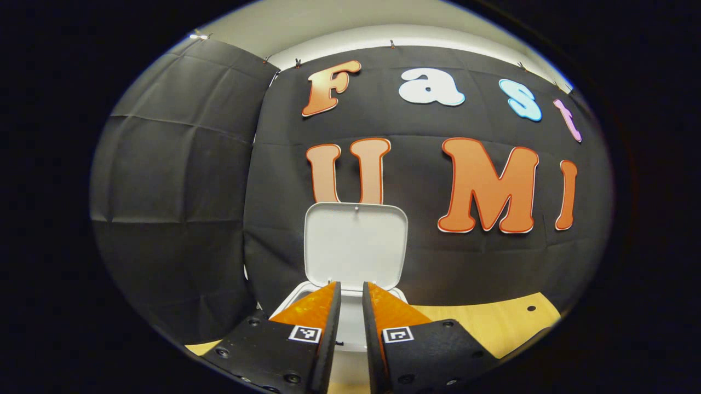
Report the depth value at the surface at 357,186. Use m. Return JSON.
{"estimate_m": 0.63}

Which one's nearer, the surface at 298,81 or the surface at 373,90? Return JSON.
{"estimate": "surface at 373,90"}

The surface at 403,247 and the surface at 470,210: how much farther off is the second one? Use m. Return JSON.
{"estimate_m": 0.13}

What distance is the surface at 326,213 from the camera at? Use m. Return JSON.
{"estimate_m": 0.34}

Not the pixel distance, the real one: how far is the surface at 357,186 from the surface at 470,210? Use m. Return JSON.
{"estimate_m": 0.40}

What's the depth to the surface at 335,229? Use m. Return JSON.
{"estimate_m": 0.34}

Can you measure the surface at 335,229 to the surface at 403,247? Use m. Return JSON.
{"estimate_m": 0.15}

